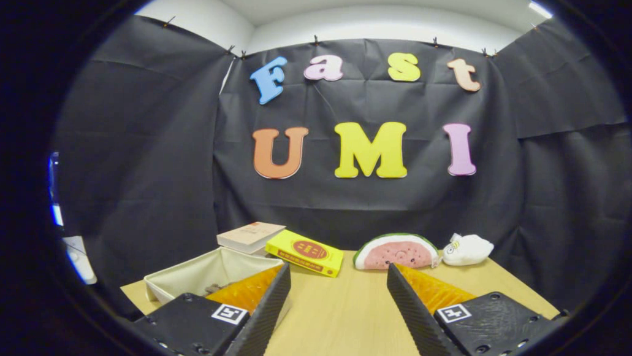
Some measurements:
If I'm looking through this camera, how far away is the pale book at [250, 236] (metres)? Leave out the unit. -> 0.700
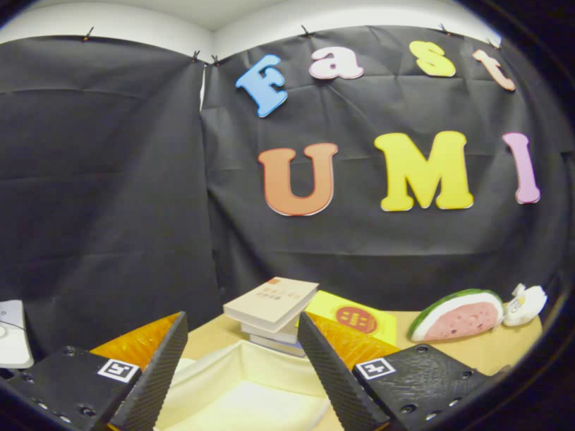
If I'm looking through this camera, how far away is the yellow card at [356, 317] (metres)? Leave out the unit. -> 0.528
